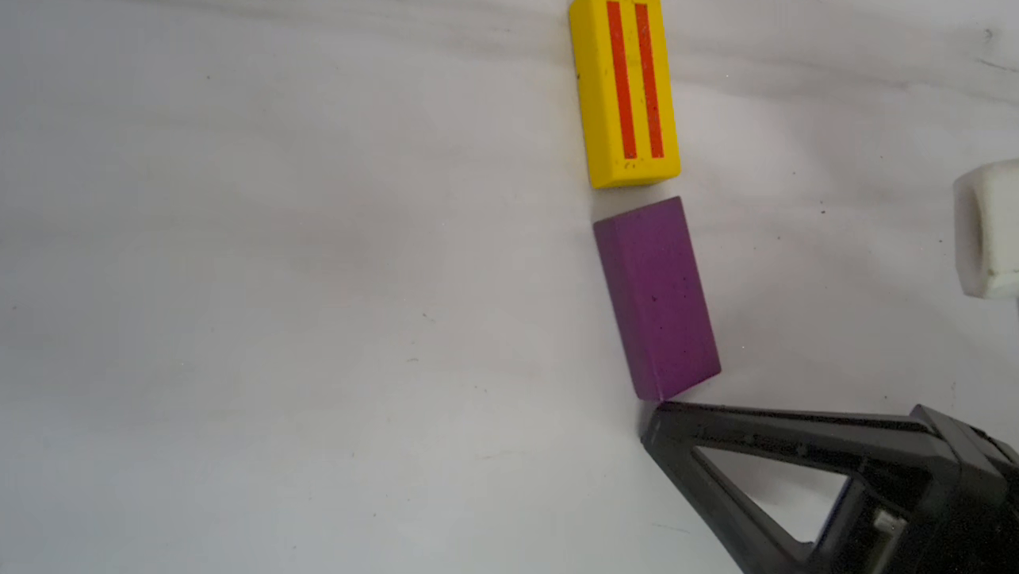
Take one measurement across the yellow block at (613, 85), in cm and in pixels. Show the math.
Physical size ~ 3.0 cm
Edge pixels: (579, 90), (668, 78)
Apparent size = sqrt((668 - 579)**2 + (90 - 78)**2) = 90 px
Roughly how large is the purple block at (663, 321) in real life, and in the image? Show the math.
Physical size ~ 5.8 cm
Edge pixels: (635, 209), (682, 392)
Apparent size = sqrt((682 - 635)**2 + (392 - 209)**2) = 189 px
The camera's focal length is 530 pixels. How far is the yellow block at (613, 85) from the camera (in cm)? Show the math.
Depth = focal length * physical size / apparent size = 530 * 3.0 / 90 = 17.7 cm
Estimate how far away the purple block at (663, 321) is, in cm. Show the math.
Depth = focal length * physical size / apparent size = 530 * 5.8 / 189 = 16.3 cm
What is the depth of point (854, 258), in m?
0.233
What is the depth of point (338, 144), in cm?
15.0
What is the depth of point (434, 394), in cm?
16.0
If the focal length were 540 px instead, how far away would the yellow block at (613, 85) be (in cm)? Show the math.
Depth = focal length * physical size / apparent size = 540 * 3.0 / 90 = 18.0 cm
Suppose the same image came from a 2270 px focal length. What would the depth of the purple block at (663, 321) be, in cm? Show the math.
Depth = focal length * physical size / apparent size = 2270 * 5.8 / 189 = 69.7 cm
